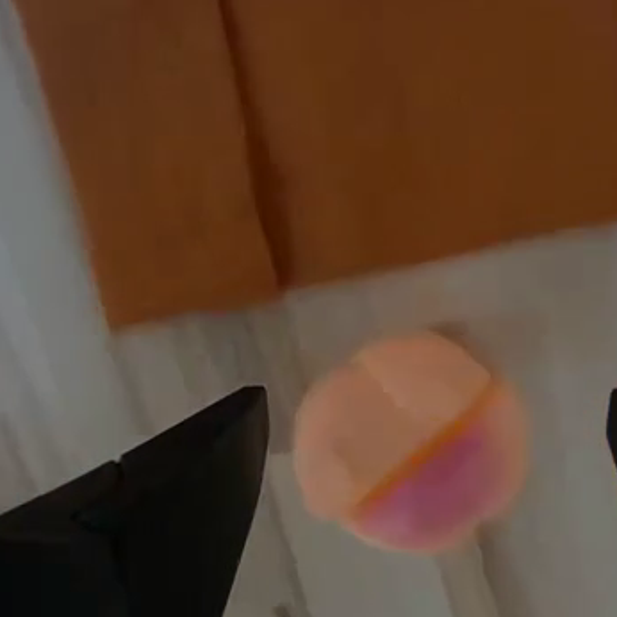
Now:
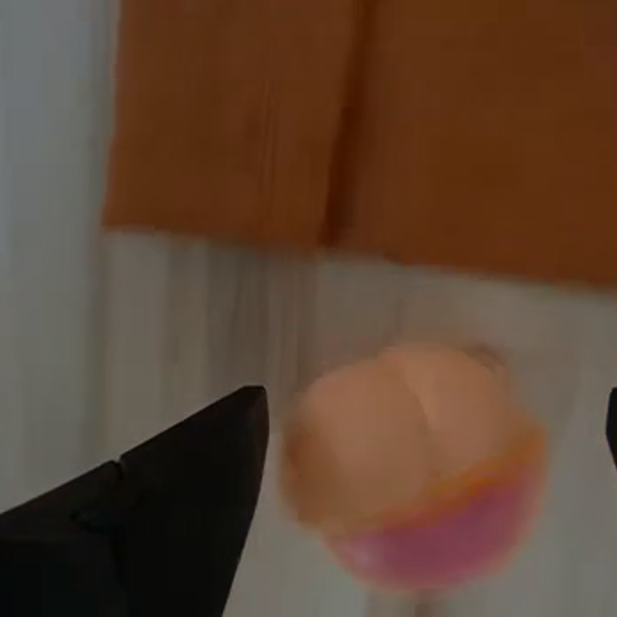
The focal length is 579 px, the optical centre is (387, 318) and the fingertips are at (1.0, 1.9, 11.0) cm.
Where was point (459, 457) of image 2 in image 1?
[430, 422]
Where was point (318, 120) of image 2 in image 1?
[239, 188]
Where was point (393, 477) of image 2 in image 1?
[383, 449]
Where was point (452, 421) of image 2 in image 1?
[414, 396]
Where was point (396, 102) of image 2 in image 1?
[294, 150]
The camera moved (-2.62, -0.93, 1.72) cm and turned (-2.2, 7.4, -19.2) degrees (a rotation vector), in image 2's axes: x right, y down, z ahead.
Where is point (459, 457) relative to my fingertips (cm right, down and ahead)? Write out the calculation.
Same point in image 1: (430, 422)
Lens distortion: small
With the camera's turn undone = (430, 422) rotated by (2.2, -7.4, 19.2) degrees = (324, 396)
Parallax in x = 324 - 459 = -135 px
Pixels from centre = 324 - 387 = -63 px
Depth = (focal length · move right - pixels from centre · move ahead) / parallax = (579 · (-2.62) - (-63) · 1.72) / (-135) = (-1516.98 - (-108.36)) / (-135) = -1408.62 / (-135) = 10.4 cm
Right of the camera = (x - centre x) · depth / focal length = (459 - 387) · 10.4 / 579 = 1.3 cm
Down from the camera = (y - centre y) · depth / focal length = (457 - 318) · 10.4 / 579 = 2.5 cm
Offset = (right, down, depth) - fingertips = (1.3, 2.5, 10.4) - (1.0, 1.9, 11.0) = (0.3, 0.6, -0.6) cm
Between the fingers? yes
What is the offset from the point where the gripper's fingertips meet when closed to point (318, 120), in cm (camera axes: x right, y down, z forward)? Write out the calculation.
Same point in image 1: (239, 188)
Lens distortion: small
With the camera's turn undone = (239, 188) rotated by (2.2, -7.4, 19.2) degrees = (214, 103)
Parallax in x = 214 - 318 = -104 px
Pixels from centre = 214 - 387 = -173 px
Depth = (focal length · move right - pixels from centre · move ahead) / parallax = (579 · (-2.62) - (-173) · 1.72) / (-104) = (-1516.98 - (-297.56)) / (-104) = -1219.42 / (-104) = 11.7 cm
Right of the camera = (x - centre x) · depth / focal length = (318 - 387) · 11.7 / 579 = -1.4 cm
Down from the camera = (y - centre y) · depth / focal length = (120 - 318) · 11.7 / 579 = -4.0 cm
Offset = (right, down, depth) - fingertips = (-1.4, -4.0, 11.7) - (1.0, 1.9, 11.0) = (-2.4, -5.9, 0.7) cm
Between the fingers? no
